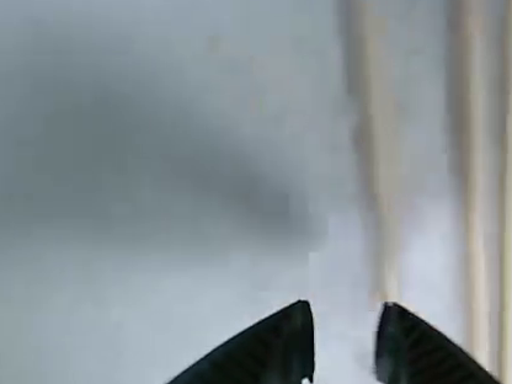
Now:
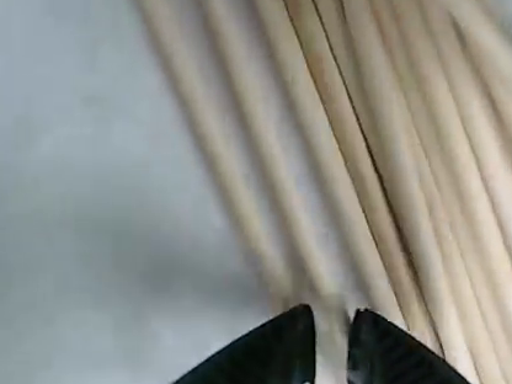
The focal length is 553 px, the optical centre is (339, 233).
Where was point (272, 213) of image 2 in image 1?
[487, 229]
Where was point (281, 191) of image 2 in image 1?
[503, 215]
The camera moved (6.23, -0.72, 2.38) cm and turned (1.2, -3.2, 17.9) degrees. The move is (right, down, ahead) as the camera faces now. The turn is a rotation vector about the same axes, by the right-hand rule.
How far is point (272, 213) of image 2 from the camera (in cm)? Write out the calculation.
Match in image 1: (487, 229)
Lens distortion: small
With the camera's turn undone = (487, 229) rotated by (-1.2, 3.2, -17.9) degrees = (513, 190)
Parallax in x = 513 − 272 = 241 px
Pixels from centre = 513 − 339 = 174 px
Depth = (focal length × move right − pixels from centre × move ahead) / parallax = (553 × 6.23 − 174 × 2.38) / 241 = (3445.19 − 414.12) / 241 = 3031.07 / 241 = 12.6 cm
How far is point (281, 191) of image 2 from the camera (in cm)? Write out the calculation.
Match in image 1: (503, 215)
Lens distortion: small
With the camera's turn undone = (503, 215) rotated by (-1.2, 3.2, -17.9) degrees = (524, 171)
Parallax in x = 524 − 281 = 243 px
Pixels from centre = 524 − 339 = 185 px
Depth = (focal length × move right − pixels from centre × move ahead) / parallax = (553 × 6.23 − 185 × 2.38) / 243 = (3445.19 − 440.3) / 243 = 3004.89 / 243 = 12.4 cm
